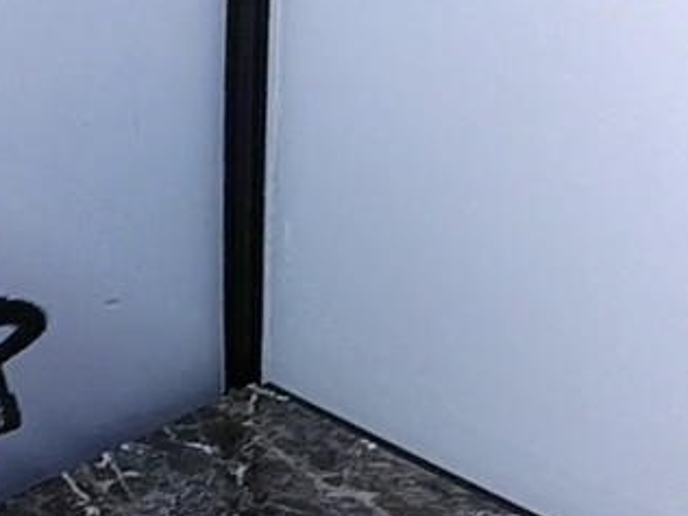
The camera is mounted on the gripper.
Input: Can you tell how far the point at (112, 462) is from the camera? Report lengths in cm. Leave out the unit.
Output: 59.9
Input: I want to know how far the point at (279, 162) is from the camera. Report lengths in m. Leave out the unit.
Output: 0.708
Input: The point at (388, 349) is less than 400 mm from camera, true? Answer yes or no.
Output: no
